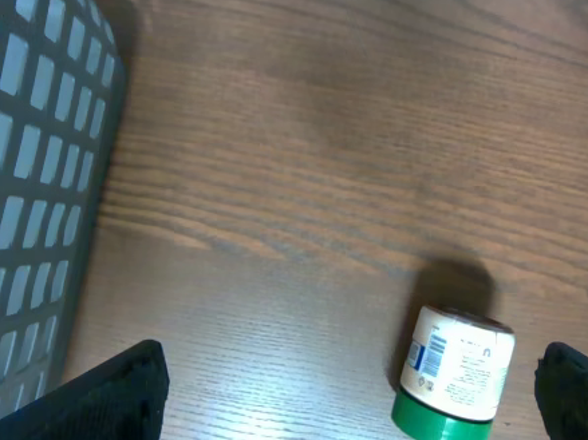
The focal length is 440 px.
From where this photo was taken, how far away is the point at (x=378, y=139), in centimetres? The depth is 34 centimetres.
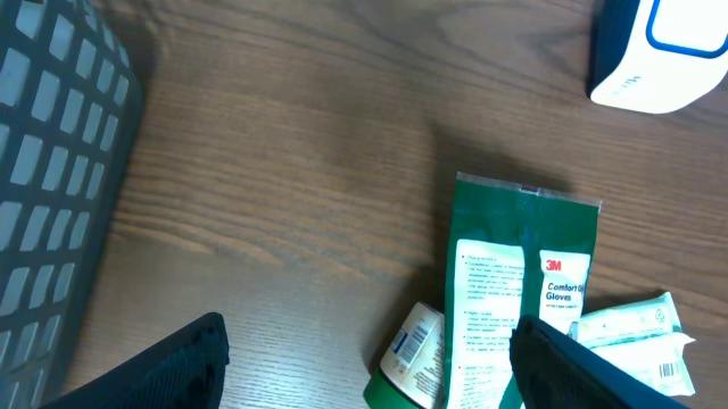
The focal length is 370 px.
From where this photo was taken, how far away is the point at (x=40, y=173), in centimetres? The depth is 21 centimetres.
